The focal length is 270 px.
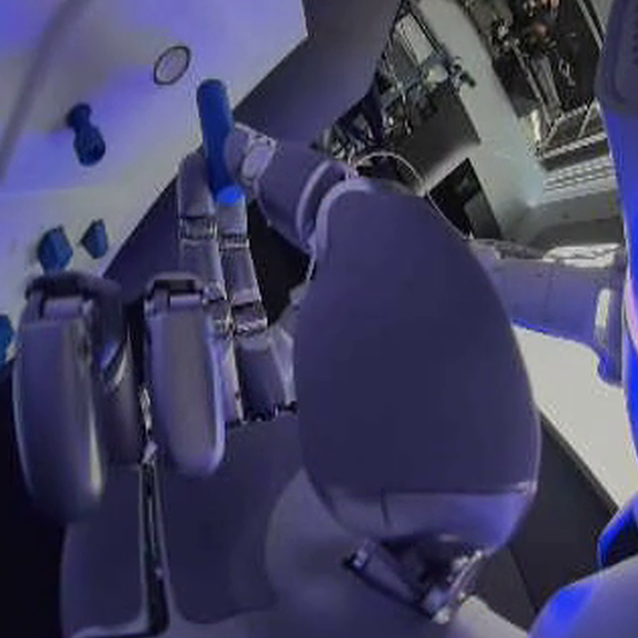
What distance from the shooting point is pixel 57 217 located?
11.0 cm

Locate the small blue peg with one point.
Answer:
(213, 134)

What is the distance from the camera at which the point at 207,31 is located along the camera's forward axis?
0.098 metres

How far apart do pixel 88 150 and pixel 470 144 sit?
154.8cm

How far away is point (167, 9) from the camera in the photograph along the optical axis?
0.070m

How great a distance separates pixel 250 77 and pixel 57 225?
163mm

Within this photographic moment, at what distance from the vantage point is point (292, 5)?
126mm

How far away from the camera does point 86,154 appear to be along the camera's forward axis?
0.075 m

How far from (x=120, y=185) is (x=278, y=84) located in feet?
0.536

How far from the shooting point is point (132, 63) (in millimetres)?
77

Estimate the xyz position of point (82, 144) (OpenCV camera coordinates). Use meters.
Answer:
(-0.095, -0.052, 0.073)

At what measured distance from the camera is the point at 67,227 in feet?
0.406

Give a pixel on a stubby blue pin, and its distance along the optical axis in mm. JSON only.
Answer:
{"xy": [82, 140], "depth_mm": 72}

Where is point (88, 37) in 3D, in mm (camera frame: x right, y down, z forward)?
(-81, -76, 51)

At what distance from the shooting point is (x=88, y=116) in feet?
0.244

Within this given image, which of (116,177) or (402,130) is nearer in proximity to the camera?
(116,177)

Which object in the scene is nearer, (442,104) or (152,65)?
(152,65)

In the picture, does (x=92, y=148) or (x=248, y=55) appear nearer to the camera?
(x=92, y=148)
